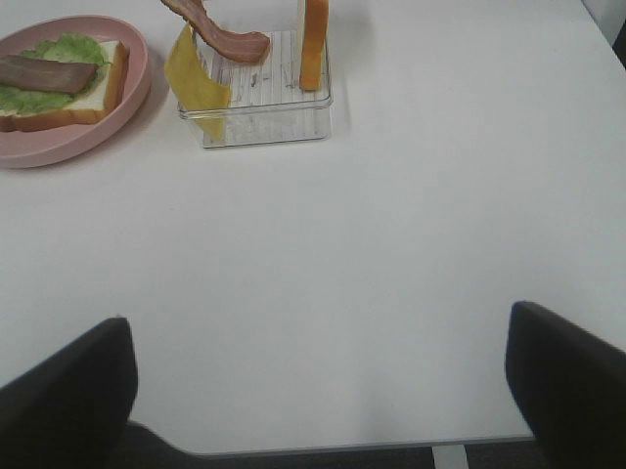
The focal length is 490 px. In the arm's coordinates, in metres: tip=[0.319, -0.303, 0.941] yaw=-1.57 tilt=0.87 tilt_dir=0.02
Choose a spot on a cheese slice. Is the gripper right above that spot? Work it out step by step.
Cheese slice: at (309, 38)
Where the gripper would land: (314, 429)
Error right in the picture ≈ -0.001 m
Error up in the picture ≈ 0.319 m
Picture right, in the arm's axes = (cos(yaw), sin(yaw)) = (cos(-1.57), sin(-1.57)) = (0.001, -1.000)
Picture up, in the arm's axes = (-sin(yaw), cos(yaw)) = (1.000, 0.001)
Move = error right × picture right + error up × picture up = -0.001 × (0.001, -1.000) + 0.319 × (1.000, 0.001) = (0.319, 0.001) m
Goal = tip + move = (0.319, -0.303) + (0.319, 0.001) = (0.638, -0.302) m
Length of the move = √(0.319² + 0.001²) = 0.319 m
Lined up (within 0.02 m)? 0.319 ≥ 0.02, so no
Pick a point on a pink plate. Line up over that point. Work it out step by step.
Pink plate: at (44, 147)
Where the gripper would land: (314, 429)
Error right in the picture ≈ -0.250 m
Error up in the picture ≈ 0.251 m
Picture right, in the arm's axes = (cos(yaw), sin(yaw)) = (cos(-1.57), sin(-1.57)) = (0.001, -1.000)
Picture up, in the arm's axes = (-sin(yaw), cos(yaw)) = (1.000, 0.001)
Move = error right × picture right + error up × picture up = -0.250 × (0.001, -1.000) + 0.251 × (1.000, 0.001) = (0.251, 0.250) m
Goal = tip + move = (0.319, -0.303) + (0.251, 0.250) = (0.570, -0.053) m
Length of the move = √(0.251² + 0.250²) = 0.354 m
Lined up to begin with (within 0.02 m)? 0.354 ≥ 0.02, so no
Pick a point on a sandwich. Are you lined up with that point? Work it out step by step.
Sandwich: at (40, 106)
Where the gripper would land: (314, 429)
Error right in the picture ≈ -0.255 m
Error up in the picture ≈ 0.285 m
Picture right, in the arm's axes = (cos(yaw), sin(yaw)) = (cos(-1.57), sin(-1.57)) = (0.001, -1.000)
Picture up, in the arm's axes = (-sin(yaw), cos(yaw)) = (1.000, 0.001)
Move = error right × picture right + error up × picture up = -0.255 × (0.001, -1.000) + 0.285 × (1.000, 0.001) = (0.285, 0.255) m
Goal = tip + move = (0.319, -0.303) + (0.285, 0.255) = (0.604, -0.048) m
Length of the move = √(0.285² + 0.255²) = 0.382 m
Lined up (within 0.02 m)? 0.382 ≥ 0.02, so no
